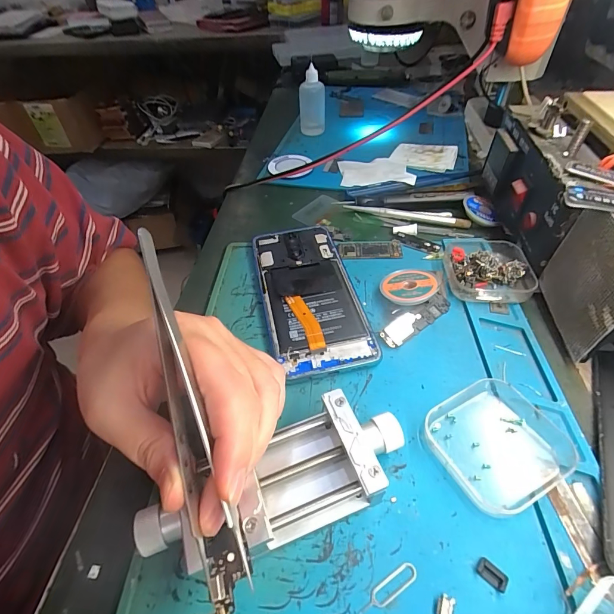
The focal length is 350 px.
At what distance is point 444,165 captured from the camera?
0.417 meters

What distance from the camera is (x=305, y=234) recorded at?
13.53 inches

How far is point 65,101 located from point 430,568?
128.2 centimetres

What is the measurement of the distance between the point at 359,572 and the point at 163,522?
98 millimetres

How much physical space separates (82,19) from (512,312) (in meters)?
1.315

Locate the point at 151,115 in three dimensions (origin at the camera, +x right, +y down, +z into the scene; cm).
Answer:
(-49.6, -61.2, 112.8)

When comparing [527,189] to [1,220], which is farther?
[527,189]

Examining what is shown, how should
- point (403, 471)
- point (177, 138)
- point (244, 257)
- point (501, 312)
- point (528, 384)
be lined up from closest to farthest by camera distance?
1. point (403, 471)
2. point (528, 384)
3. point (501, 312)
4. point (244, 257)
5. point (177, 138)

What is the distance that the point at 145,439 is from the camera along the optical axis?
0.155 meters

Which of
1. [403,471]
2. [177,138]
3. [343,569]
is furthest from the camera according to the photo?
[177,138]

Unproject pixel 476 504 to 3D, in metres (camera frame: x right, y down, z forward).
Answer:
(0.090, 0.105, 0.188)

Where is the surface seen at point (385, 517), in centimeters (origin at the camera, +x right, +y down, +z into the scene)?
(4.2, 11.1, 18.7)

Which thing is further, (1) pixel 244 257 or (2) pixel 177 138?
(2) pixel 177 138

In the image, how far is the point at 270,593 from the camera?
168 mm

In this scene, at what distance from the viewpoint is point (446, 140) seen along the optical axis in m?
0.444

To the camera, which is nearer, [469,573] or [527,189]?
[469,573]

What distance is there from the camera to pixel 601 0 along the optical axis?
519 millimetres

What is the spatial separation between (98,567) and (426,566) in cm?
16.4

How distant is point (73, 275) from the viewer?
310mm

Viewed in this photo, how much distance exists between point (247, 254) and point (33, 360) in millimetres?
187

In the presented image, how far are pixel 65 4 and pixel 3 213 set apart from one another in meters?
1.372

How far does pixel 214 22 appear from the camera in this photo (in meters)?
0.856

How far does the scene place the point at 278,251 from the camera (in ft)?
1.067
